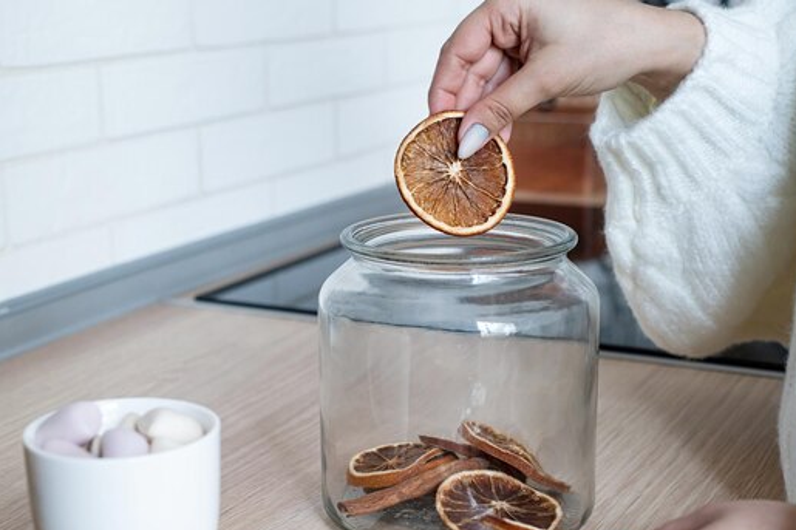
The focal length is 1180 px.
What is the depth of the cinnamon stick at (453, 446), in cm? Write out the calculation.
Endpoints: (419, 436), (485, 456)
Real span: about 4.5 cm
Apparent span = sqrt((485 - 419)^2 + (456 - 436)^2) = 69 px
Distance = focal length * real span / apparent span = 1180 * 4.5 / 69 = 77.0 cm
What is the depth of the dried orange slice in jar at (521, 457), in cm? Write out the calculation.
Endpoints: (461, 424), (570, 488)
Real span: about 8.2 cm
Apparent span = sqrt((570 - 461)^2 + (488 - 424)^2) = 126 px
Distance = focal length * real span / apparent span = 1180 * 8.2 / 126 = 76.8 cm
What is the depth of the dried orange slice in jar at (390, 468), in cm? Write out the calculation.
Endpoints: (346, 478), (442, 449)
Real span: about 6.5 cm
Apparent span = sqrt((442 - 346)^2 + (478 - 449)^2) = 100 px
Distance = focal length * real span / apparent span = 1180 * 6.5 / 100 = 76.7 cm
